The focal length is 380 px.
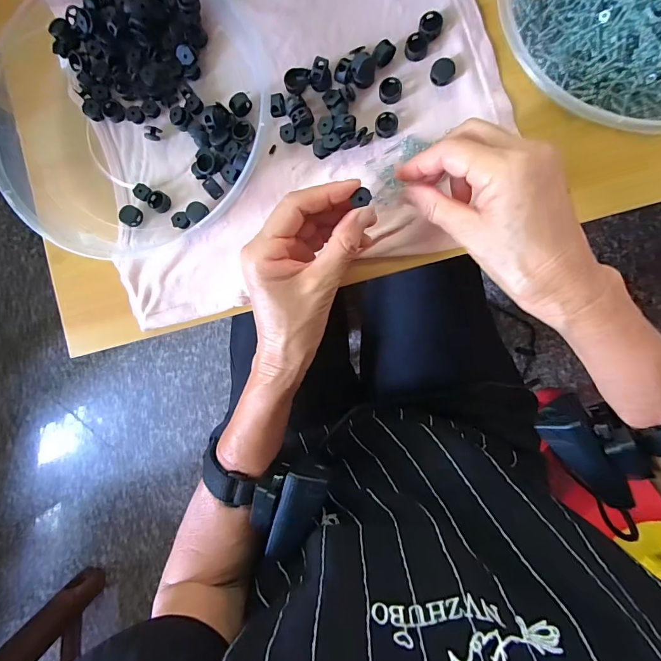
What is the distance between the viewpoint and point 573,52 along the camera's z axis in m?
0.260

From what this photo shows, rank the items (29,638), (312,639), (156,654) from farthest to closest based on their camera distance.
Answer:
(29,638), (156,654), (312,639)

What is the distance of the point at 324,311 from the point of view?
253 millimetres

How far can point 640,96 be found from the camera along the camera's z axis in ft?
0.863

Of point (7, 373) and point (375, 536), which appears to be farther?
point (7, 373)

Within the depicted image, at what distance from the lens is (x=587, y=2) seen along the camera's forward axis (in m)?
0.249

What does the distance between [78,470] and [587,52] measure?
3.724ft

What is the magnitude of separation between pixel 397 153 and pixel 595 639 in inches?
11.79

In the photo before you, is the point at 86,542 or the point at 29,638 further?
the point at 86,542

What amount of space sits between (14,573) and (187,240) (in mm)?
1092

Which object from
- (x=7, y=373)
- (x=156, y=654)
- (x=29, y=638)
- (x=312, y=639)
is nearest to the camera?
(x=312, y=639)

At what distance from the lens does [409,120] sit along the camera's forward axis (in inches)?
11.21

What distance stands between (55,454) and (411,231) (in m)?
1.719

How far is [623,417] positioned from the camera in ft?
0.824

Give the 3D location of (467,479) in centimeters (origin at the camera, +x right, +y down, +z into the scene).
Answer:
(9.8, 10.5, 29.8)

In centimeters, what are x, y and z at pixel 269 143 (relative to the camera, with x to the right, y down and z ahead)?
(-5.1, -15.4, 29.5)

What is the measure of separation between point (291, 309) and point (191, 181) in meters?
0.160

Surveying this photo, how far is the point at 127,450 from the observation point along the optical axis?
902 millimetres

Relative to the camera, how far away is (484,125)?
0.229 m

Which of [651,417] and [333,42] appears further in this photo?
[333,42]

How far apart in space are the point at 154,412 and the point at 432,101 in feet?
2.810

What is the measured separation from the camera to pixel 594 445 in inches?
10.05

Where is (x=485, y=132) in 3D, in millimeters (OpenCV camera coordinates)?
(93, -122, 228)
